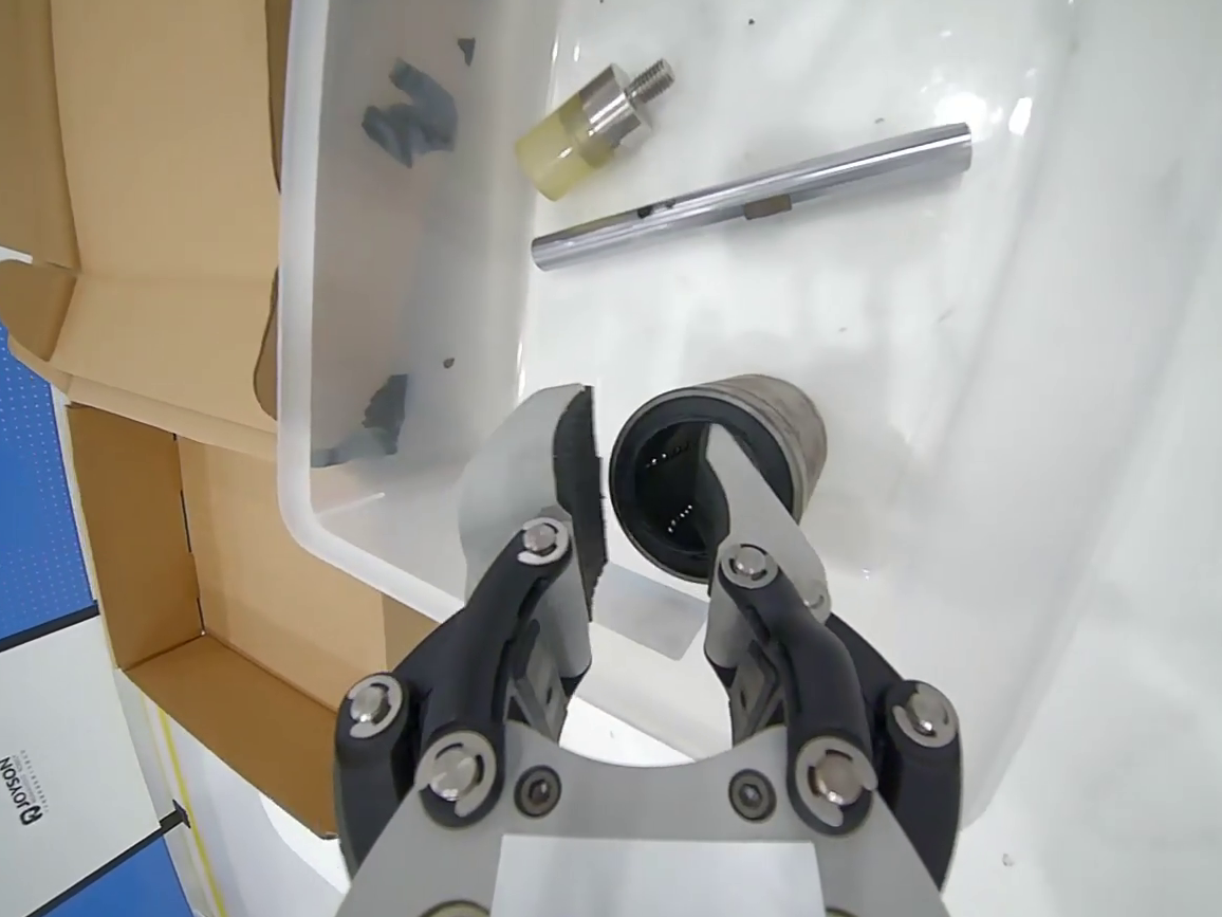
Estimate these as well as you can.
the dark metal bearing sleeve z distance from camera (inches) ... 4.9
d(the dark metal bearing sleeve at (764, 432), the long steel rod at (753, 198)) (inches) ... 3.6
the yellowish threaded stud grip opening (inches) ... 0.9
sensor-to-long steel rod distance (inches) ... 6.7
